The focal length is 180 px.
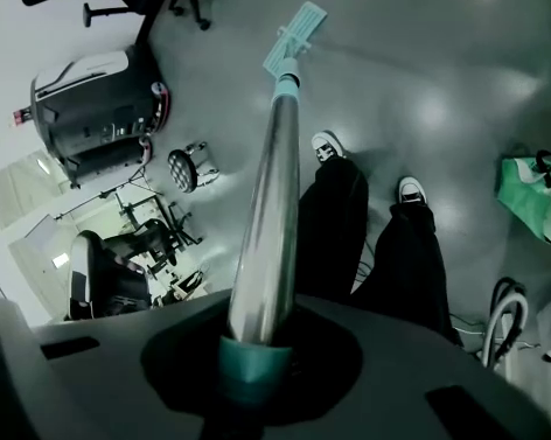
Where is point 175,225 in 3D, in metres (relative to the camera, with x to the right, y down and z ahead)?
(-1.282, 0.098, 2.076)

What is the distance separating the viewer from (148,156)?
68.65 inches

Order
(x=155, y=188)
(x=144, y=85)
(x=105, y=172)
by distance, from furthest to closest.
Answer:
(x=155, y=188), (x=105, y=172), (x=144, y=85)

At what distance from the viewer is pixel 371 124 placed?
1.911 feet

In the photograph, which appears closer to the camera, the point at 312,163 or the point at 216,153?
the point at 312,163

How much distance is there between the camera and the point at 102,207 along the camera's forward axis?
4.772m

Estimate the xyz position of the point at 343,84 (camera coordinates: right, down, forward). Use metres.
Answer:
(0.278, -0.515, 0.551)

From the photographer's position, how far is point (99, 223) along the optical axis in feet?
15.371

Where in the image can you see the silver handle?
[271,204]

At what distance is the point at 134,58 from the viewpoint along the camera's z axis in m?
0.813

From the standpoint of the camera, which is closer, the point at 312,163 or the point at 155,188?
the point at 312,163

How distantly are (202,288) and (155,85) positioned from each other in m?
3.438

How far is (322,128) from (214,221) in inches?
51.71

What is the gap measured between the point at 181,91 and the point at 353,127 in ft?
4.028

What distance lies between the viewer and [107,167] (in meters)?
1.432

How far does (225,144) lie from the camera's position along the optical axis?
1042 millimetres

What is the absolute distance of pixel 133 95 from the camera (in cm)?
87.9

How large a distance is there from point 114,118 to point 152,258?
4.865 ft
